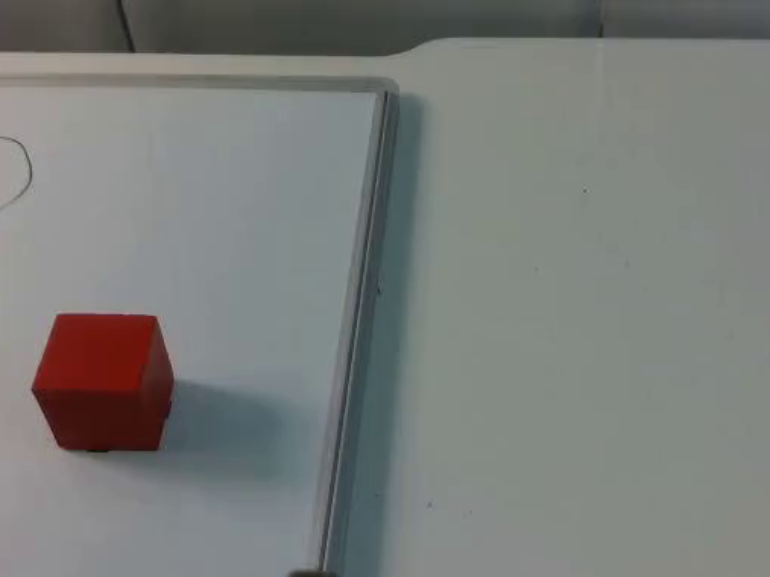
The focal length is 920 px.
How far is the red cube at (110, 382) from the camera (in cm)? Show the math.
Physical span ≈ 7.2 cm
Edges: (32, 382), (173, 382)
Span in pixels = 173 − 32 = 141 px
Distance from the camera = focal length × physical span ÷ span in pixels = 920 × 7.2 ÷ 141 = 47.0 cm
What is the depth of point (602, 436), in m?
0.463
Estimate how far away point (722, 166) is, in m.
0.601
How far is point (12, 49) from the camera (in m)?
0.828
